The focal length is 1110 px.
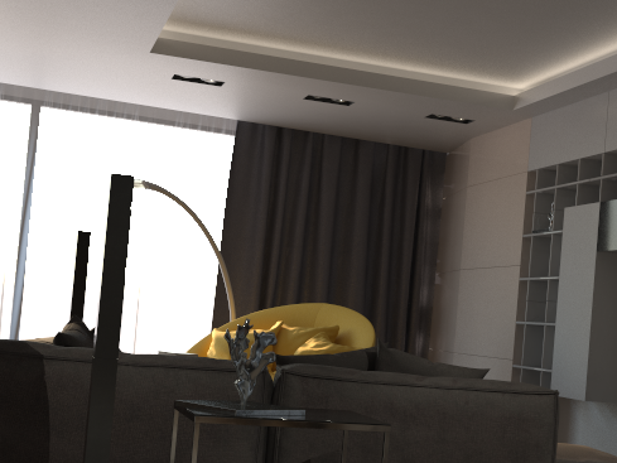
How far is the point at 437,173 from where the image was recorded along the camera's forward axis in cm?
1028

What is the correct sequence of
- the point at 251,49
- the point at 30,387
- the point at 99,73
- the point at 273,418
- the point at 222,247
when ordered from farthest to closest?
the point at 222,247 > the point at 99,73 > the point at 251,49 > the point at 30,387 > the point at 273,418

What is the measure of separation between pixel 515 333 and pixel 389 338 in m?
2.27

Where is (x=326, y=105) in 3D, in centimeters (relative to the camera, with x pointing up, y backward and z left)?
(95, -850, -14)

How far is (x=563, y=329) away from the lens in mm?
7295

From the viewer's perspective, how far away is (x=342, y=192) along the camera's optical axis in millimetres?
10051

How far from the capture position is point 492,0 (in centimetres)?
608

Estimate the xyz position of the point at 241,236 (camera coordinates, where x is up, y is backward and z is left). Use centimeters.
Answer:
(-5, -966, 57)

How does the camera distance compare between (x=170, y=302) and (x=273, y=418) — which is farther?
(x=170, y=302)

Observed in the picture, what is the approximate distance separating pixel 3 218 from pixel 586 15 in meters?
5.24

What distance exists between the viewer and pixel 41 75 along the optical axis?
27.8ft

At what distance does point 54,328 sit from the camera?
372 inches

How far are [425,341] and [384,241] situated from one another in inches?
40.6

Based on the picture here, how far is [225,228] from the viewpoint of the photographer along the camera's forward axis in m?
9.57

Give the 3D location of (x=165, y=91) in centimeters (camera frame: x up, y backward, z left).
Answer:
(105, -860, 106)

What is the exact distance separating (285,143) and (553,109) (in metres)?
2.76

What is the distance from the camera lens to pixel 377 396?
13.0 feet

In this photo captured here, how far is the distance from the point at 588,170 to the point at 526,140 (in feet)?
3.04

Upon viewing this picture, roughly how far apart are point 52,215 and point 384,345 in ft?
18.9

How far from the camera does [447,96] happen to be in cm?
786

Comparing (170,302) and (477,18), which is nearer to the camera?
(477,18)

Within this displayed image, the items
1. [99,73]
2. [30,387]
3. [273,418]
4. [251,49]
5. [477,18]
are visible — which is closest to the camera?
[273,418]

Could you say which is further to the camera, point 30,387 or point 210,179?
point 210,179
